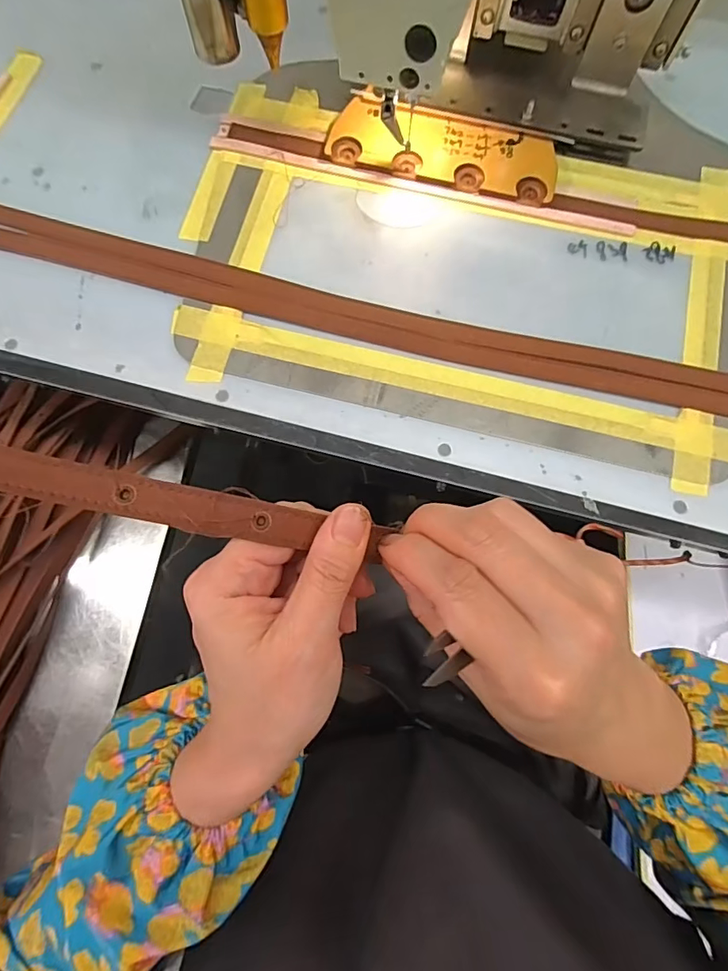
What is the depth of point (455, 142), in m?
0.382
